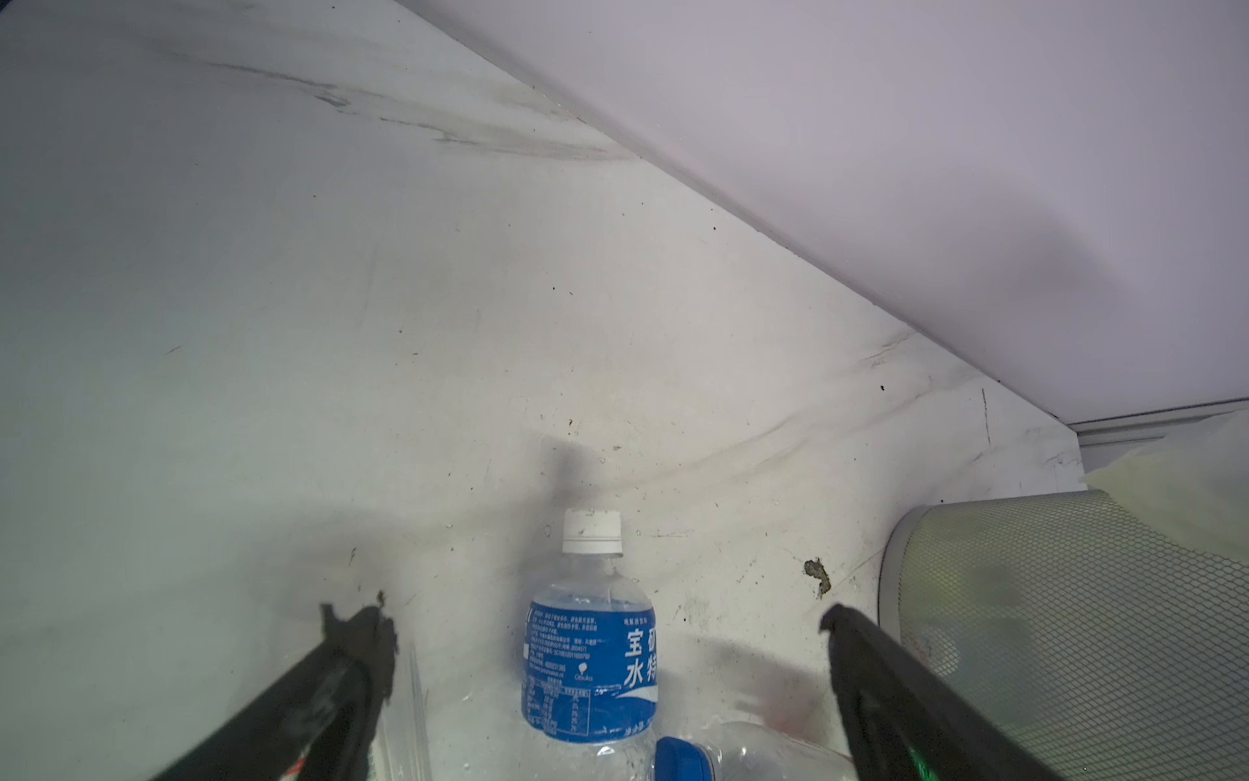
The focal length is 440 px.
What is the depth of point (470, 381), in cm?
24.9
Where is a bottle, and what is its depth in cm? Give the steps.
Pixel: (592, 652)
Edges: (524, 643), (656, 646)
Span in the image = √((656 - 524)² + (646 - 643)²) = 132 px
Actual span ≈ 6.1 cm
Distance from the camera = focal length · actual span / span in the image = 440 · 6.1 / 132 = 20.3 cm
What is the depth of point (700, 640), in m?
0.280
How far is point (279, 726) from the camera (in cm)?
6.4
